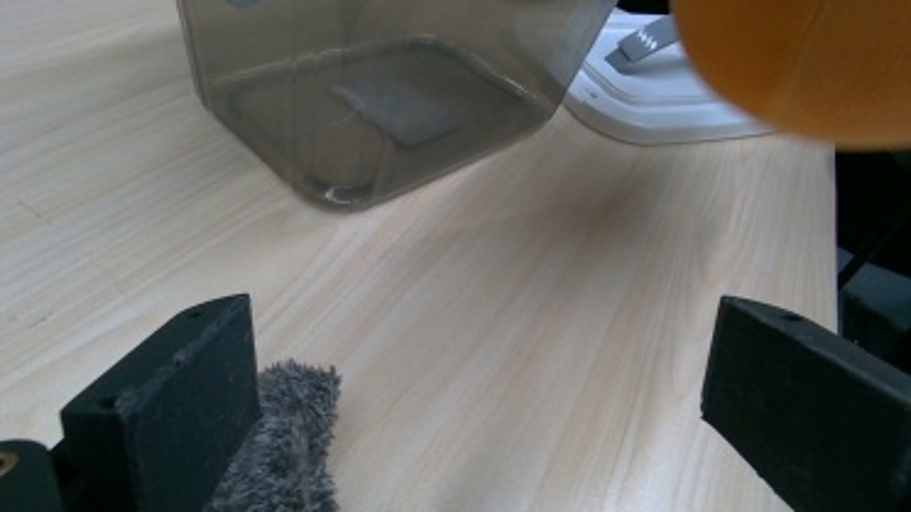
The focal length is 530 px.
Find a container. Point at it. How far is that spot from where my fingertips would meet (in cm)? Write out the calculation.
Where the fingertips would meet: at (478, 319), depth ≈ 11.4 cm
Container: at (373, 84), depth ≈ 19.9 cm
Forward = object depth - fingertip depth = 19.9 - 11.4 = 8.5 cm
Right of the fingertips ≈ -3.2 cm
Down from the fingertips ≈ -8.3 cm
Straight-line distance = √(forward² + right² + down²) = √(8.5² + (-3.2)² + (-8.3)²) = 12.3 cm
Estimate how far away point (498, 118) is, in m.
0.286
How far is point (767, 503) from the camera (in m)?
0.196
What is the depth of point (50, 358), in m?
0.175
